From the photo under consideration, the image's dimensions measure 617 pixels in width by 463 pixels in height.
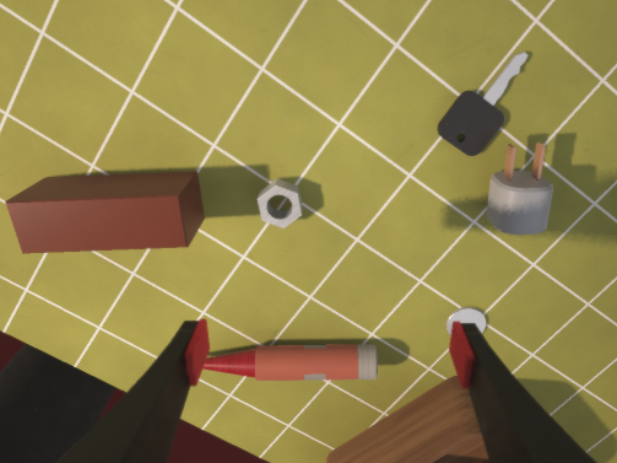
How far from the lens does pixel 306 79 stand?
0.710 ft

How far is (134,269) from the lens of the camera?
0.849 feet

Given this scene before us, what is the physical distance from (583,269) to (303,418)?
18.1 centimetres

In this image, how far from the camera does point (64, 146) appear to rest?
0.23 m

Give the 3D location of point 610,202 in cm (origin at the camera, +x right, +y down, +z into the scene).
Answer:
(14.9, -1.5, 23.5)

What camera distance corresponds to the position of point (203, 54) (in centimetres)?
21.4

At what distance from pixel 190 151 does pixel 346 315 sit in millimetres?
118

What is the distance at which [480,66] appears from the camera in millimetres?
212

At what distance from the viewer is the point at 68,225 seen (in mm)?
212

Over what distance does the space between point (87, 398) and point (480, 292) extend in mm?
330

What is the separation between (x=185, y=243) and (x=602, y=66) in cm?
19.9

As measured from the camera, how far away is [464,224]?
24.3 centimetres

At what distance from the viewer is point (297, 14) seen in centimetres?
20.6

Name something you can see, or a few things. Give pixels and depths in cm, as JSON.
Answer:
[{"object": "marker", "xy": [299, 362], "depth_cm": 26.0}, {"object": "nut", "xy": [275, 214], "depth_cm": 23.8}, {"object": "plug", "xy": [520, 197], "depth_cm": 20.7}, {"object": "key", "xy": [477, 113], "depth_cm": 21.7}, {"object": "block", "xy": [108, 213], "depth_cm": 20.9}, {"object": "coin", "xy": [466, 317], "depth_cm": 26.3}]

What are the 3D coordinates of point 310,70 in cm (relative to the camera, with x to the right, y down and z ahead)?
(0.1, -7.1, 21.5)
